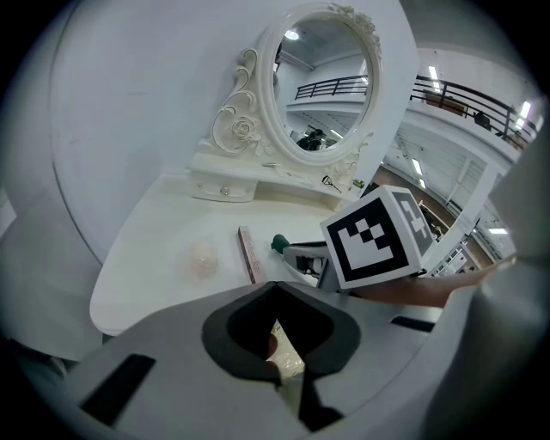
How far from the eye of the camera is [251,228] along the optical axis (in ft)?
0.968

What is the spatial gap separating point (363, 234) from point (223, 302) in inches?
4.21

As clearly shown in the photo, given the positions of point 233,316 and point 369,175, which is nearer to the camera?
point 233,316

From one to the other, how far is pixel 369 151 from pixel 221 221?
0.758 m

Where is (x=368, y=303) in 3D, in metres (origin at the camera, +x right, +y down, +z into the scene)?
(0.058, 0.053, 0.062)

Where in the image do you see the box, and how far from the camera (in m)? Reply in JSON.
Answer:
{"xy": [250, 253], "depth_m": 0.211}

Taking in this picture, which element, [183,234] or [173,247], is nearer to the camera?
[173,247]

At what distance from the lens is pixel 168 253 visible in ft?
0.570

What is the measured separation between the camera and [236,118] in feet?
1.002

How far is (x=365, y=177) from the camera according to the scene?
66.5cm

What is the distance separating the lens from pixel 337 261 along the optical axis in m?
0.100

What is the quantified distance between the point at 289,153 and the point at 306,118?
6075 mm

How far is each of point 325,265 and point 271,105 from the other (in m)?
0.421

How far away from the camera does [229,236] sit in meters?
0.251

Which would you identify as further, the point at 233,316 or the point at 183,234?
the point at 183,234

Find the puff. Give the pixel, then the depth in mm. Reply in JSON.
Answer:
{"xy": [204, 257], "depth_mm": 195}

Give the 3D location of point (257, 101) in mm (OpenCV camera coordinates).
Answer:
(-50, -330, 289)

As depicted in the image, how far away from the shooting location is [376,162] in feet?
2.082

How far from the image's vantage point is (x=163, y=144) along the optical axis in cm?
29.4
